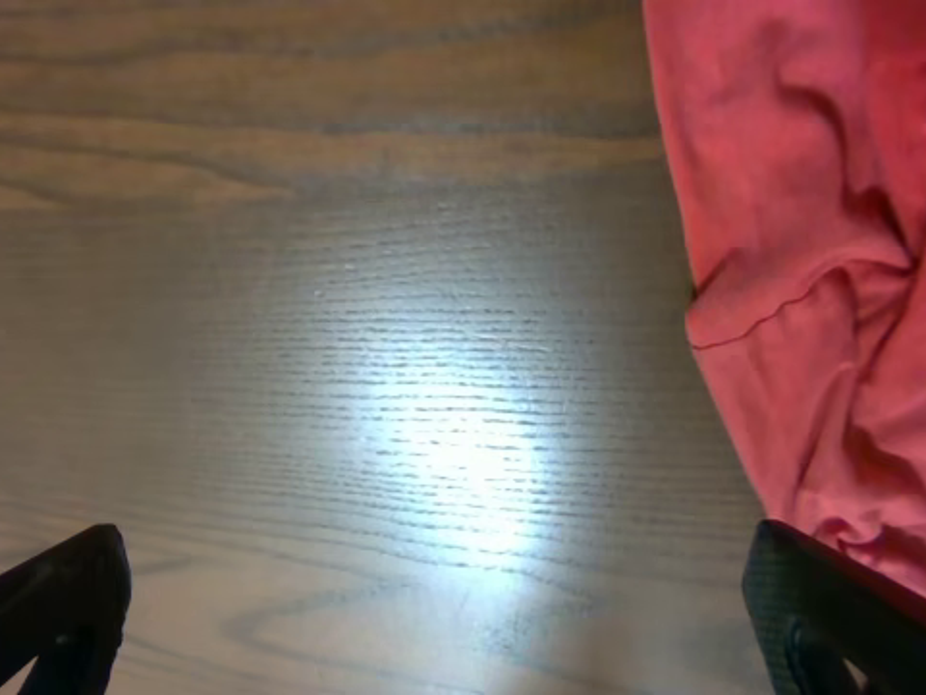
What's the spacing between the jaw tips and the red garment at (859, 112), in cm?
~17.7 cm
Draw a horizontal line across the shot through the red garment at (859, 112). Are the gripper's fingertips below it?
yes
